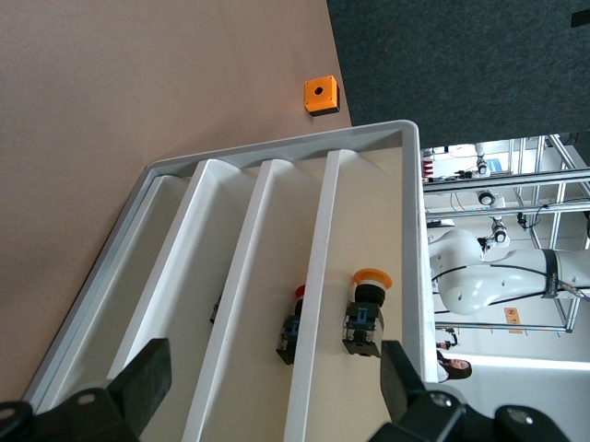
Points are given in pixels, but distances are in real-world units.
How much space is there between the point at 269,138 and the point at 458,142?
4.657 feet

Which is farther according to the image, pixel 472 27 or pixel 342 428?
pixel 472 27

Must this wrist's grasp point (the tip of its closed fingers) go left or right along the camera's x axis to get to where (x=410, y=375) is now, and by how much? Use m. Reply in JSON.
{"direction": "right", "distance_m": 0.048}

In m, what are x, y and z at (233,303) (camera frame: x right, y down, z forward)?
(-0.048, 0.059, 0.267)

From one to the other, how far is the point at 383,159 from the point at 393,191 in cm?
3.7

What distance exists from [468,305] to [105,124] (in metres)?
0.752

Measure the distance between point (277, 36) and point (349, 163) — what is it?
58.7 cm

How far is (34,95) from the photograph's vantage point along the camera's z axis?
289 millimetres

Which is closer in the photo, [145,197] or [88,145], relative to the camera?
[88,145]

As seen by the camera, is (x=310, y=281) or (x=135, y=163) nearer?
(x=310, y=281)

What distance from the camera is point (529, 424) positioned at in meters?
0.092

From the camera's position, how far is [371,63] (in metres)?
1.650

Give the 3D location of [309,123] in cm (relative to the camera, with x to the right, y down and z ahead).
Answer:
(3.0, -26.3, 92.9)

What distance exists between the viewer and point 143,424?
126mm

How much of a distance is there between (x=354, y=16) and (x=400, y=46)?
0.244 metres

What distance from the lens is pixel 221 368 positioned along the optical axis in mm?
247

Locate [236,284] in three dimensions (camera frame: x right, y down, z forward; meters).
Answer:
(-0.047, 0.046, 0.273)

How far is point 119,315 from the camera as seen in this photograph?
30.3 centimetres

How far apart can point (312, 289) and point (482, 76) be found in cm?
173.0

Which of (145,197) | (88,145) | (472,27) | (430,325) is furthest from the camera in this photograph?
(472,27)

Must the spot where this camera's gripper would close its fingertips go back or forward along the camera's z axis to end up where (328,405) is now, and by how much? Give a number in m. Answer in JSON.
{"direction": "forward", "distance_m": 0.081}

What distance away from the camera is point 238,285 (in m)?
0.274

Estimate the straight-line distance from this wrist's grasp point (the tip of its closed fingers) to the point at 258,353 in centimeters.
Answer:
14.7

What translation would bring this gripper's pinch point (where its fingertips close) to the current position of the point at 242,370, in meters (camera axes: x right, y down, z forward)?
(-0.032, 0.050, 0.110)

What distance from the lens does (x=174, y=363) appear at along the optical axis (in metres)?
0.287

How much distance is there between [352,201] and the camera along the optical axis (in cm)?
34.5

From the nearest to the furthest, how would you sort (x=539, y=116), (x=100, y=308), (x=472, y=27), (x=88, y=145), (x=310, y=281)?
(x=310, y=281) < (x=100, y=308) < (x=88, y=145) < (x=472, y=27) < (x=539, y=116)
